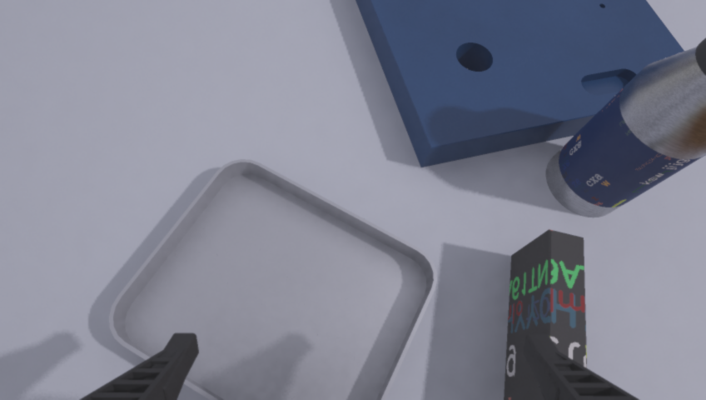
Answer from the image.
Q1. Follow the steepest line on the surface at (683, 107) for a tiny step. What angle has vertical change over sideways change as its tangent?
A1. Approx. 65 deg

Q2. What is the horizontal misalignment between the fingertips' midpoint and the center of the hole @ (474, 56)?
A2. Approx. 19.3 cm

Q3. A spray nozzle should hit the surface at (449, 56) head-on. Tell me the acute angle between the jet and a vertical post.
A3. Approx. 0 deg

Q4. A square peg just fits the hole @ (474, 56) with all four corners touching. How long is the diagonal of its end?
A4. Approx. 2.4 cm

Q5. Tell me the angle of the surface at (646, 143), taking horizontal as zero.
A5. Approx. 89 deg

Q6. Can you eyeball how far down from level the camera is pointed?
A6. Approx. 65 deg

